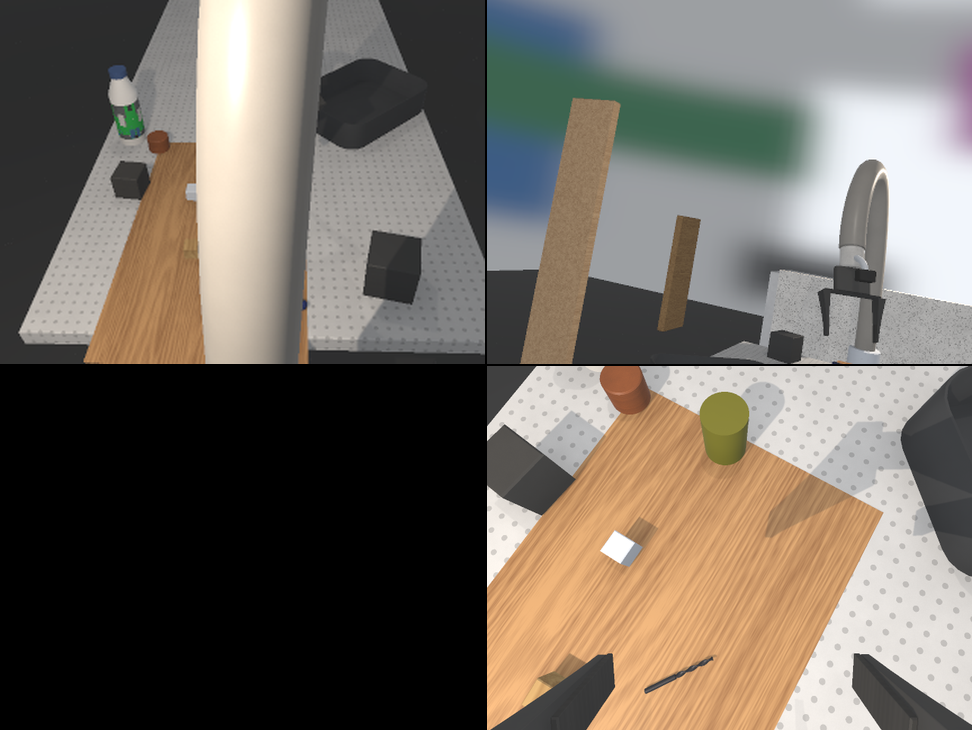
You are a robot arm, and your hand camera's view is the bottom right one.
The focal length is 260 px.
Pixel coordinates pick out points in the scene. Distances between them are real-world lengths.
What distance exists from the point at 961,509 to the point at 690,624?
239mm

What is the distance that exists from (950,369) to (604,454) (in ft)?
1.201

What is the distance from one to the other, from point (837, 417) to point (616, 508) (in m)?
0.234

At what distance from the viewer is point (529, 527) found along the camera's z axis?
0.243 m

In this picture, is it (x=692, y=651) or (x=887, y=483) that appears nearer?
(x=692, y=651)

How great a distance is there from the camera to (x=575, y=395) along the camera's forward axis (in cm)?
27.0

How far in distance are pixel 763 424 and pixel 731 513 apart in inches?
3.87

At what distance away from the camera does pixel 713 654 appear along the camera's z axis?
8.63 inches

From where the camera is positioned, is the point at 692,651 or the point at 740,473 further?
the point at 740,473

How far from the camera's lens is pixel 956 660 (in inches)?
8.57

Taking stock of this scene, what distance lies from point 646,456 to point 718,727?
0.811ft

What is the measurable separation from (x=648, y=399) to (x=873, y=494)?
0.239 meters

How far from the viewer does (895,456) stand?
0.254 meters

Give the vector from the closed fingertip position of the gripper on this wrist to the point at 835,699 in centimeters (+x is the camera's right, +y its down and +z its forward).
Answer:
(8.4, 6.9, 9.8)

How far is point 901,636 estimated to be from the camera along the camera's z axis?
0.222 meters

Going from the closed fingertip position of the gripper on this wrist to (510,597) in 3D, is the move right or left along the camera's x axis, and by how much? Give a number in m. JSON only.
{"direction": "left", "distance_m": 0.194}

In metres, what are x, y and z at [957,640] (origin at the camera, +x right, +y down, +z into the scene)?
(0.192, 0.078, 0.221)

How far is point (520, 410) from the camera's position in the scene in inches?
10.52

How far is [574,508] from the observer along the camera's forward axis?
0.245m

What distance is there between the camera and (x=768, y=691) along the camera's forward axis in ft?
0.700

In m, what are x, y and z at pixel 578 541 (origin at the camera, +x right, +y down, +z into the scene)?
(-0.138, -0.006, 0.239)

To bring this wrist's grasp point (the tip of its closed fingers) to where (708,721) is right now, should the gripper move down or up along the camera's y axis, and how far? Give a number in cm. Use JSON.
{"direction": "down", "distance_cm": 8.5}

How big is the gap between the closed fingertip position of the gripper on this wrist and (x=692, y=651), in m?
0.116

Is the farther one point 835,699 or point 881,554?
point 881,554

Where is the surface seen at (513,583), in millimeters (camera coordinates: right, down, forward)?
(-192, 31, 232)
